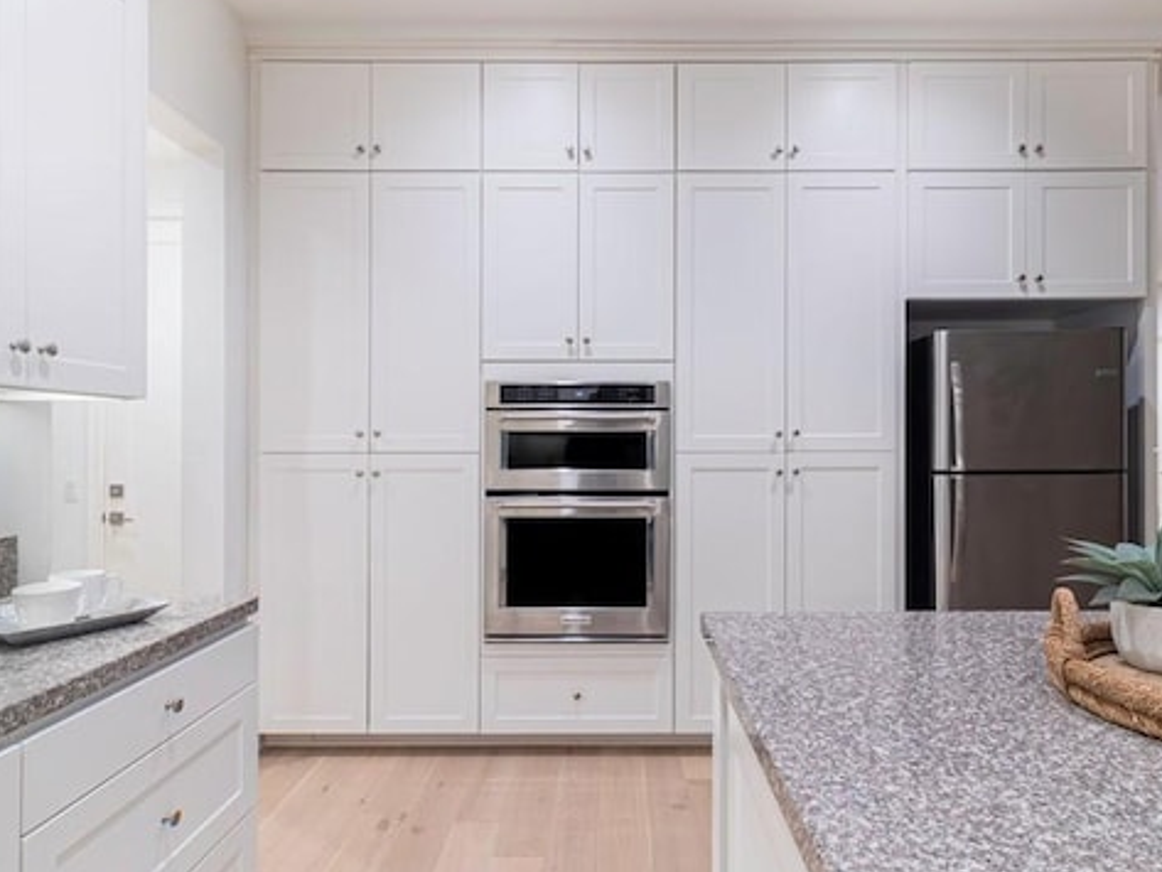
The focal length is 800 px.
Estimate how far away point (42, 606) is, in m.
1.381
